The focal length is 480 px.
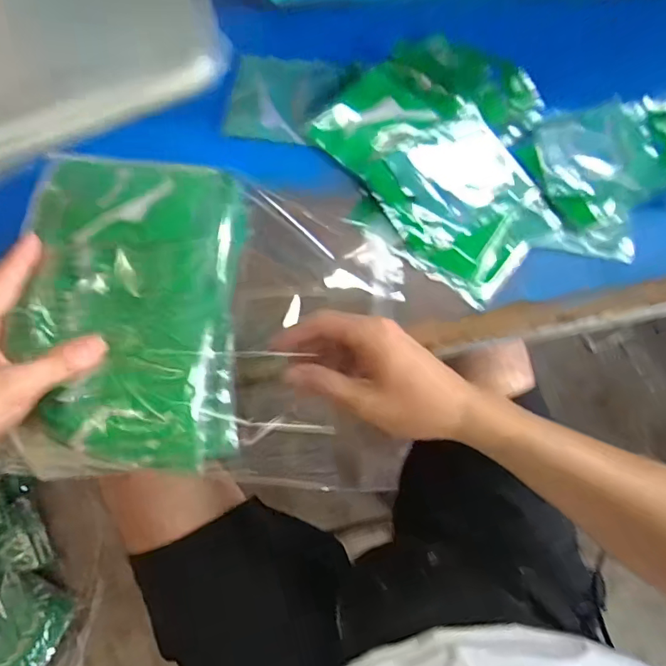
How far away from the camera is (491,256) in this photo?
430mm

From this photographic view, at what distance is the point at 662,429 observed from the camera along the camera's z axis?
114.3 centimetres

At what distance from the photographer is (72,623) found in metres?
1.010

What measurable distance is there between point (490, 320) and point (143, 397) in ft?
0.951

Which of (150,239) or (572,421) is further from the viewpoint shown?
(572,421)

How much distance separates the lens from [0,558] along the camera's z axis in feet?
3.217

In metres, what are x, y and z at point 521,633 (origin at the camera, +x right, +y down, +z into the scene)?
(0.153, 0.244, 0.388)

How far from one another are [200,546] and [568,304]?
436 mm

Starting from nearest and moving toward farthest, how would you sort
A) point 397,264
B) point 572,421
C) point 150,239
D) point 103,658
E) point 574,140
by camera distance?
1. point 150,239
2. point 397,264
3. point 574,140
4. point 103,658
5. point 572,421

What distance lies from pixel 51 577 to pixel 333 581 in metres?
0.849

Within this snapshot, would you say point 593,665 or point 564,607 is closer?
point 593,665

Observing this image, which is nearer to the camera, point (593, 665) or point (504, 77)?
point (593, 665)

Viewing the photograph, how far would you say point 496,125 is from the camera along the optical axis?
0.478m

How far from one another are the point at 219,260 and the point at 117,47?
491mm

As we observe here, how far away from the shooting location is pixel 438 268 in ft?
1.406

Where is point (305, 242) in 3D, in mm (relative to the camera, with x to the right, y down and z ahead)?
(-24, -79, 416)

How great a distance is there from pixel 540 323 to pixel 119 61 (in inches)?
26.70

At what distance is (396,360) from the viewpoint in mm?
321

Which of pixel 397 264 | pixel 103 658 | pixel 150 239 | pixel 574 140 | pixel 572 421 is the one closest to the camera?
pixel 150 239

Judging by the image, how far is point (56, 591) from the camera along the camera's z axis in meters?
1.014

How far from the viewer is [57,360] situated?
12.47 inches

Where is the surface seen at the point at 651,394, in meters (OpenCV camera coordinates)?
(0.743, 0.143, 1.119)

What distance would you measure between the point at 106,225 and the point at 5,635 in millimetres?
1011
